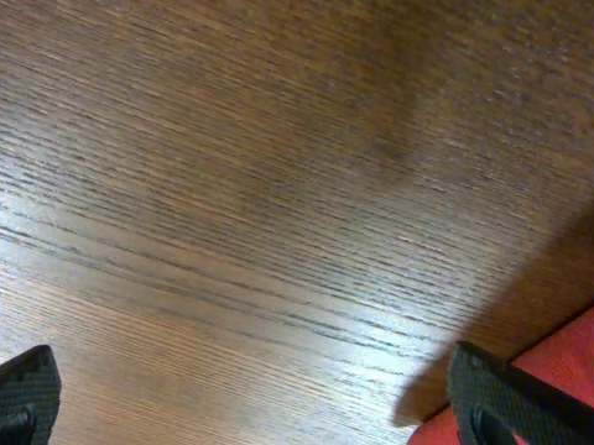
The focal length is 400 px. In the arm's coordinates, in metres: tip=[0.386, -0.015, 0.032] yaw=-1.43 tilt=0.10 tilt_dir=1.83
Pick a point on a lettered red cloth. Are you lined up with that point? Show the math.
Lettered red cloth: pixel (592, 360)
Where the gripper would land: (266, 270)
Error right in the image ≈ 0.099 m
Error up in the image ≈ -0.014 m
Image right, in the arm's axes = (cos(yaw), sin(yaw)) = (cos(-1.43), sin(-1.43)) = (0.140, -0.990)
Image up, in the arm's axes = (-sin(yaw), cos(yaw)) = (0.990, 0.140)
Move = error right × image right + error up × image up = 0.099 × (0.140, -0.990) + (-0.014) × (0.990, 0.140) = (0.000, -0.100) m
Target = tip + move = (0.386, -0.015) + (0.000, -0.100) = (0.386, -0.115) m
Length of the move = √(0.000² + (-0.100)²) = 0.100 m
Lined up (within 0.02 m)? 0.100 ≥ 0.02, so no
